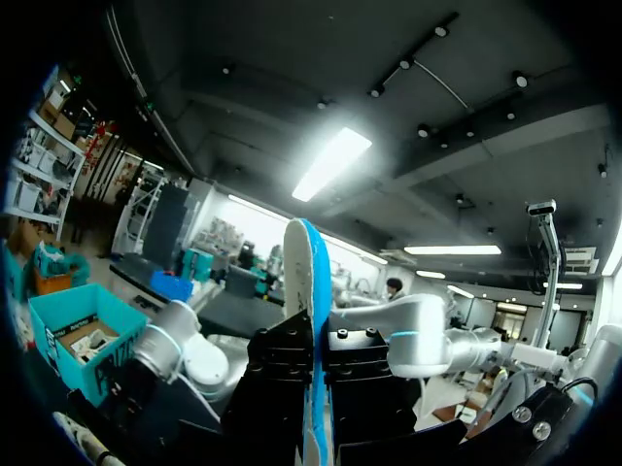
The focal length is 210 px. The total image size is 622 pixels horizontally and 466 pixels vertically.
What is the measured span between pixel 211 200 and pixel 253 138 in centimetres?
237.6

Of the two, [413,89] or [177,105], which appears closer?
[413,89]

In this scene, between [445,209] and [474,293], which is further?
[474,293]

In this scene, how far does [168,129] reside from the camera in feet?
8.883

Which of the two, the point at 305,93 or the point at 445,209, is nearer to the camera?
the point at 305,93

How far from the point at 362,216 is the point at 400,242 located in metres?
1.249

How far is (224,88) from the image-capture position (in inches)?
85.42

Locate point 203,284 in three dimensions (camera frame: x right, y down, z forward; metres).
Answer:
(-1.196, 0.493, 1.906)

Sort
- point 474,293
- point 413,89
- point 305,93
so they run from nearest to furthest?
1. point 413,89
2. point 305,93
3. point 474,293

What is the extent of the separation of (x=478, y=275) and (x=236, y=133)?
704.9 centimetres

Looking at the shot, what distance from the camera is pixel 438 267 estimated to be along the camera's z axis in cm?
498.7

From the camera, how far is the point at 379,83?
1596 mm

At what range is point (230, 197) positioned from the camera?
4.849 m

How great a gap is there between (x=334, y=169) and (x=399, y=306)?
230.9 cm

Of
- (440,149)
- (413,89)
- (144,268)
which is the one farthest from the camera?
(440,149)

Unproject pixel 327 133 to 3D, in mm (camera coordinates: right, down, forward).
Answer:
(146, -1467, 2611)

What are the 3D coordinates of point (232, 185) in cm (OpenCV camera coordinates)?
(-207.9, -130.4, 469.6)

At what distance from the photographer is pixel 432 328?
13.37 inches

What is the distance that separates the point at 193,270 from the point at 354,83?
8.434ft

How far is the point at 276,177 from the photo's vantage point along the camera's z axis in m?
4.240

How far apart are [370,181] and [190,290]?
2.903 meters

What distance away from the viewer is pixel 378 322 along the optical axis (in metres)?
0.400

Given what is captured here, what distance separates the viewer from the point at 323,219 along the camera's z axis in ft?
16.017
